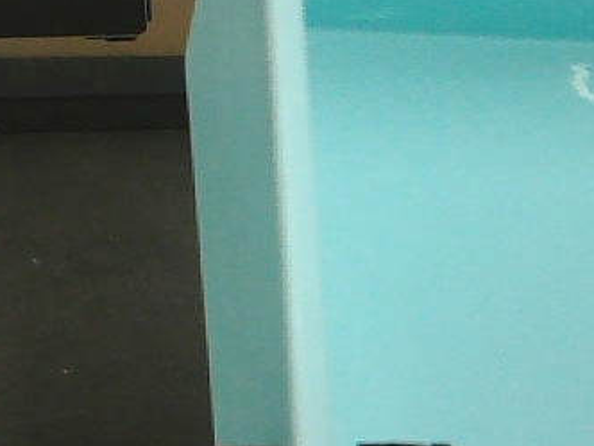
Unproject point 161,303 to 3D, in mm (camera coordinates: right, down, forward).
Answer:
(-105, 63, 688)

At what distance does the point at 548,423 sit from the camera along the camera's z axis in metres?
0.218

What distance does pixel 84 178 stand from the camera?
0.807 m

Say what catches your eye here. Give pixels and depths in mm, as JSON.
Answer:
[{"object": "blue bin", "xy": [555, 328], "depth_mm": 223}]

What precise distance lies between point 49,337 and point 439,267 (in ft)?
1.575

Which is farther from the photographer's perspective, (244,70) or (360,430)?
(360,430)

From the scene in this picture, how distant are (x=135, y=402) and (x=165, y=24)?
33.7 centimetres

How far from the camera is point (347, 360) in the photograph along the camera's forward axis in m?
0.218

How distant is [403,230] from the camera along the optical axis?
22.8 centimetres

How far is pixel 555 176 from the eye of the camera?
0.234 m

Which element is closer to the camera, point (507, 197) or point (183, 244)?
point (507, 197)

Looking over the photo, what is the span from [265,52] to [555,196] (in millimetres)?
130

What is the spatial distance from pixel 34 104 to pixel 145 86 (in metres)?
0.096

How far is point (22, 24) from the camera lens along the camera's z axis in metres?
0.740

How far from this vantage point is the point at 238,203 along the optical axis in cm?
16.0

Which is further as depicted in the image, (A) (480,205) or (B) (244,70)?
(A) (480,205)

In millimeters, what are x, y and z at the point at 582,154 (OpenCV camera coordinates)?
(76, -18, 237)

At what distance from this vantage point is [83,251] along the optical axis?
2.385 feet
